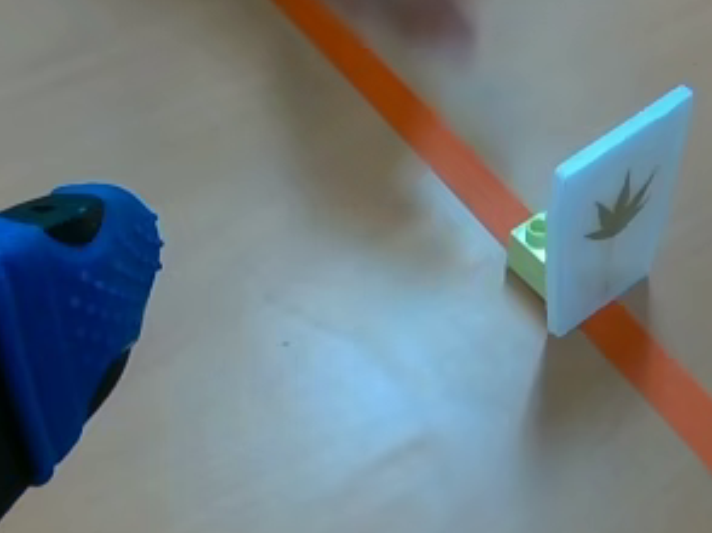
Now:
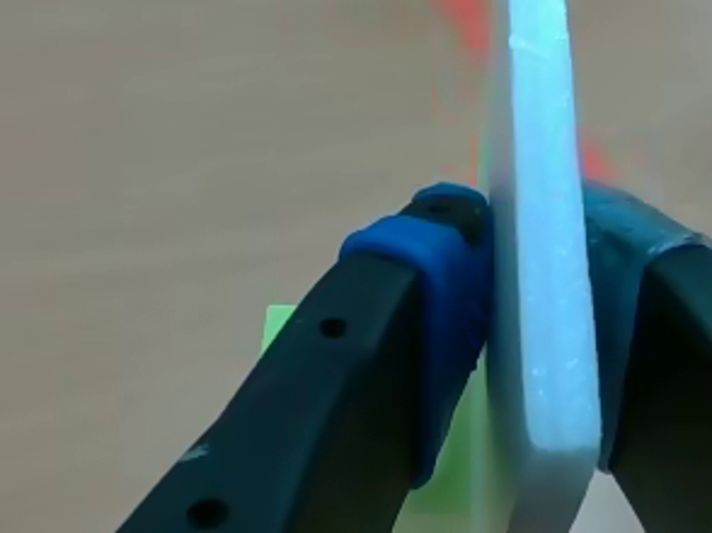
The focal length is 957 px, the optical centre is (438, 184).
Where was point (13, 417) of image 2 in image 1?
out of view
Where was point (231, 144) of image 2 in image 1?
[17, 13]
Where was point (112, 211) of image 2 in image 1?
out of view
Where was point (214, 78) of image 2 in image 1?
out of view
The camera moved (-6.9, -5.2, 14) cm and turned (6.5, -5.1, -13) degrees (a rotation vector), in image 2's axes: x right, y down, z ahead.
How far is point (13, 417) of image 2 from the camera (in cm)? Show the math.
In image 1: out of view, so can't triangulate
Estimated depth ≈ 24.6 cm
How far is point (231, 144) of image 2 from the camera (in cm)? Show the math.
In image 1: (17, 13)
Lens distortion: small
Corrected for the turn = (17, 13) rotated by (-6.5, 5.1, 13) degrees = (155, 50)
Parallax in y = 50 − 144 = -94 px
Pixels from centre = 50 − 184 = -134 px
Depth = (focal length × move down − pixels from centre × move ahead) / parallax = (957 × (-5.2) − (-134) × 14) / (-94) = (-4976.4 − (-1876)) / (-94) = -3100.4 / (-94) = 33.0 cm
